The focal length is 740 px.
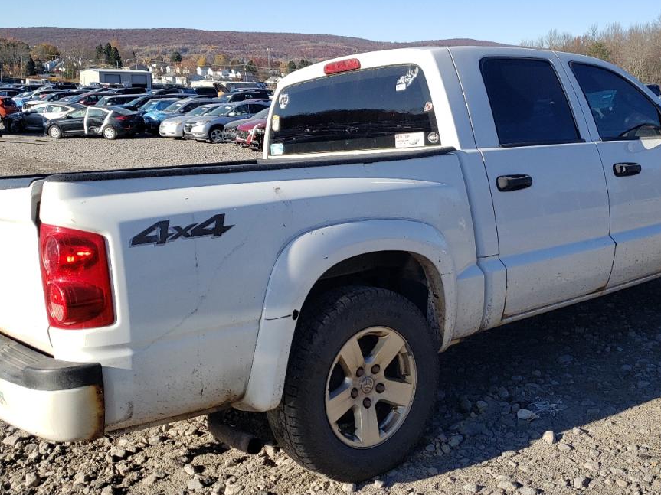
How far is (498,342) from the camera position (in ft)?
16.7

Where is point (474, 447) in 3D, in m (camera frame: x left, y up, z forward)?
(-0.71, -0.98, 3.60)

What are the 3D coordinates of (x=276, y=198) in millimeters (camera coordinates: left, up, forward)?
(212, 196, 2959)

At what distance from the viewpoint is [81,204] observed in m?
2.60

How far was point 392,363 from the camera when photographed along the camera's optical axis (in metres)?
3.45

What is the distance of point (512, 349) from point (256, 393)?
2.50 m

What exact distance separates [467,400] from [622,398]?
88 centimetres

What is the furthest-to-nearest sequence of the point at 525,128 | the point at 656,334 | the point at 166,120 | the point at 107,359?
the point at 166,120
the point at 656,334
the point at 525,128
the point at 107,359

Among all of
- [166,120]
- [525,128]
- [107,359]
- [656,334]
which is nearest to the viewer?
[107,359]

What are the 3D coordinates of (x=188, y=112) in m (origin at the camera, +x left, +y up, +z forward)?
(6.51, 6.25, 34.36)

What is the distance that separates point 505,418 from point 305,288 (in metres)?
1.57

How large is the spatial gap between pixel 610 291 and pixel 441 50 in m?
1.81

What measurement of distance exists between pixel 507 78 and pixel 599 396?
6.14 feet

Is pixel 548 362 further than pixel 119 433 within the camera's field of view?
Yes

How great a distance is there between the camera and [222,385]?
2.89 m

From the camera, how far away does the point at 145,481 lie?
3449 millimetres

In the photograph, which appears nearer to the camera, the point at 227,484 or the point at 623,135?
the point at 227,484

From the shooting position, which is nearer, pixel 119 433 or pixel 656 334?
pixel 119 433

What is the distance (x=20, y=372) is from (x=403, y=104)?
232 cm

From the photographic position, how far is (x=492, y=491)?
10.5 feet

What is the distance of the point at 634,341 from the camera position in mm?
4986

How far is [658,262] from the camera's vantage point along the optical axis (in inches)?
183

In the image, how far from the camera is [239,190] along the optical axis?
114 inches
